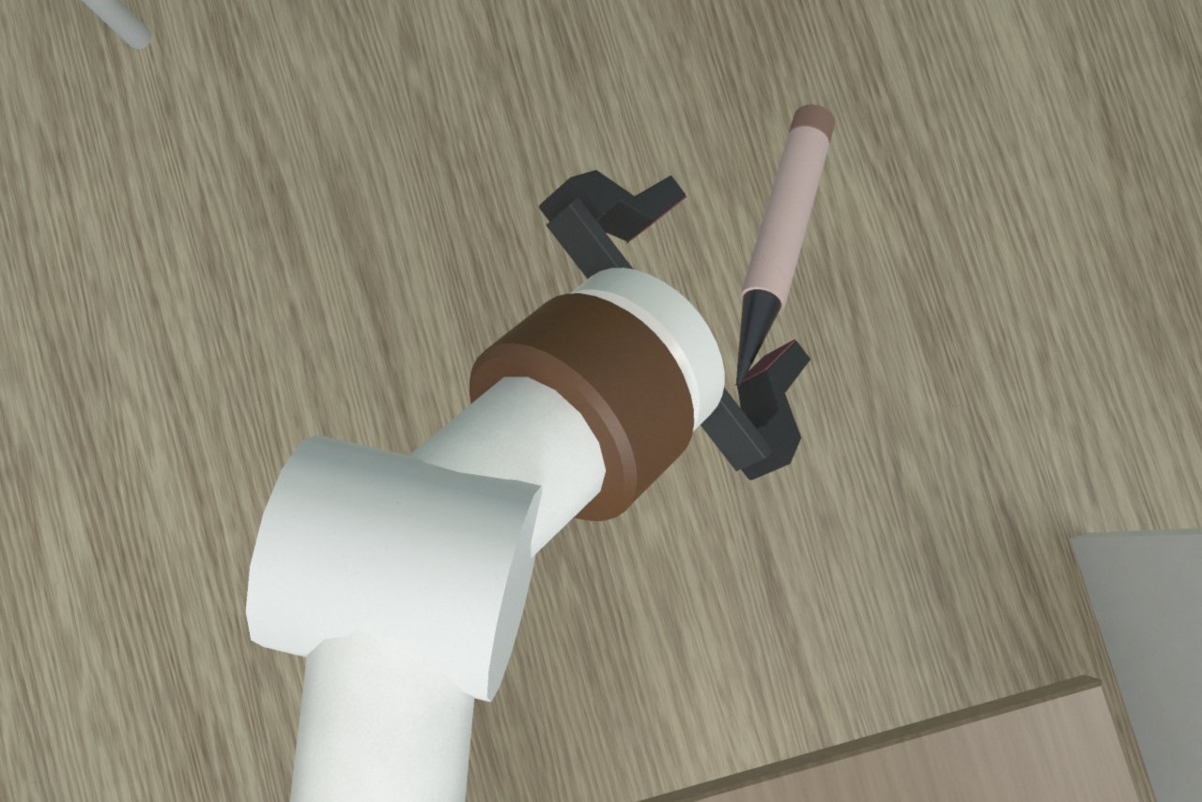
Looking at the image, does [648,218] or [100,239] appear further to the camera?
[100,239]

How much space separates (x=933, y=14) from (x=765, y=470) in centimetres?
103.1

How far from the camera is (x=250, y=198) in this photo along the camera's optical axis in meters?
1.383

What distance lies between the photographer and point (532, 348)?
0.414m

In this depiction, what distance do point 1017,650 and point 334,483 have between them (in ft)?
3.506

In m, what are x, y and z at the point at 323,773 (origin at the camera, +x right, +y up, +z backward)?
(-0.078, -0.104, -0.357)

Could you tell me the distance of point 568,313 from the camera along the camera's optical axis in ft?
1.404

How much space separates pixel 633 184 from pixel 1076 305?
1.571ft

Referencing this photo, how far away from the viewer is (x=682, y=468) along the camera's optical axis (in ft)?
4.348

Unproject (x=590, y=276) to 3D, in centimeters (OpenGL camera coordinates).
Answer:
(-0.4, 4.6, -47.5)

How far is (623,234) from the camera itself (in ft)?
1.606

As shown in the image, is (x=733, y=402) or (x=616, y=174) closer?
(x=733, y=402)

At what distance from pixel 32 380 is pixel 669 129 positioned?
28.94 inches

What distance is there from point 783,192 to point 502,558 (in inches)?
9.32

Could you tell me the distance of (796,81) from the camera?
1.367 meters

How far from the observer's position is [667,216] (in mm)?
1357

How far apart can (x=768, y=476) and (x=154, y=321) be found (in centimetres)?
67.5

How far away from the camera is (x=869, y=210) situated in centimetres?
134.7

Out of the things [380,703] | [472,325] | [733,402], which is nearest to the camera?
[380,703]

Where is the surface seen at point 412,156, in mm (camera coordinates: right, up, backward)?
(-203, 264, -1379)

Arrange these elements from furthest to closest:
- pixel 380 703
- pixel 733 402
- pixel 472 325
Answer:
pixel 472 325
pixel 733 402
pixel 380 703

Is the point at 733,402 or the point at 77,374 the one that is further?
the point at 77,374

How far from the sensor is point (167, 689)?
1.326m
